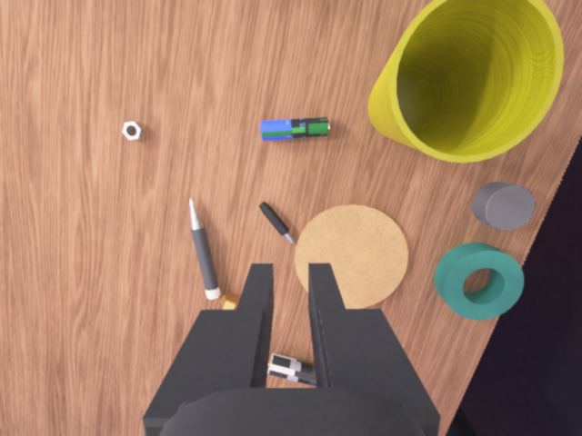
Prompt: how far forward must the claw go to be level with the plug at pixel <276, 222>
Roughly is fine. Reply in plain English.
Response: 103 millimeters or so.

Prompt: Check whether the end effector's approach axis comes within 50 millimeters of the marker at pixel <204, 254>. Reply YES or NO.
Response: NO

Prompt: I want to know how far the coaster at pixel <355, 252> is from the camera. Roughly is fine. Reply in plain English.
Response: Roughly 251 millimeters.

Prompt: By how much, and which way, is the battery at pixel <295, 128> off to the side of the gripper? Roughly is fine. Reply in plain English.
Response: Best guess: 3 millimeters to the right.

